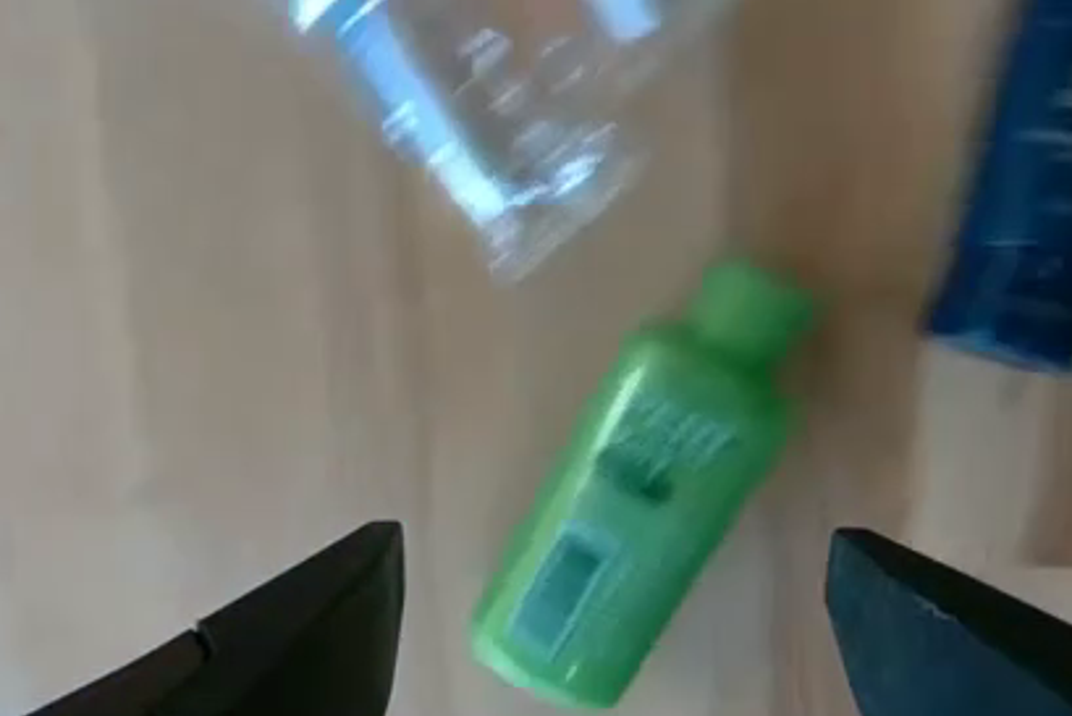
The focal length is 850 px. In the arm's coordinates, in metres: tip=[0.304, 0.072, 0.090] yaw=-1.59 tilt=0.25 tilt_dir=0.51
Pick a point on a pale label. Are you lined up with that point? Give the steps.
Pale label: at (638, 523)
Spot straight below the gripper: (631, 496)
Offset right in the picture ≈ 0.002 m
Offset up in the picture ≈ -0.005 m
Picture right, in the arm's axes = (cos(yaw), sin(yaw)) = (cos(-1.59), sin(-1.59)) = (-0.019, -1.000)
Picture up, in the arm's axes = (-sin(yaw), cos(yaw)) = (1.000, -0.019)
Move = offset right × picture right + offset up × picture up = 0.002 × (-0.019, -1.000) + (-0.005) × (1.000, -0.019) = (-0.005, -0.002) m
New position = tip + move = (0.304, 0.072) + (-0.005, -0.002) = (0.299, 0.070) m
Distance to move = √((-0.005)² + (-0.002)²) = 0.005 m
Lined up (within 0.02 m)? 0.005 < 0.02, so yes
